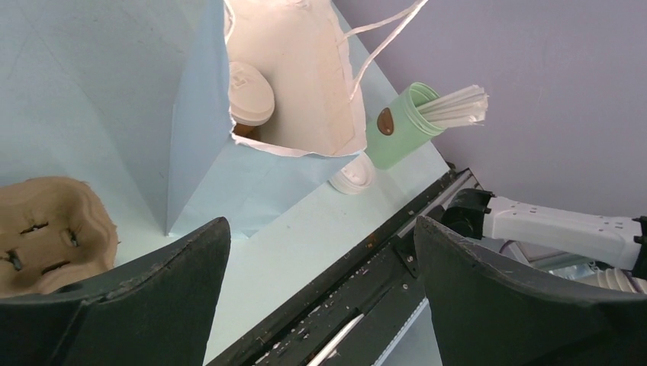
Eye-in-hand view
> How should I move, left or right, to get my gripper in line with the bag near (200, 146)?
Left.
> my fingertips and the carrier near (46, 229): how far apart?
About 0.321 m.
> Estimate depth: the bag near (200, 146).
About 0.298 m.
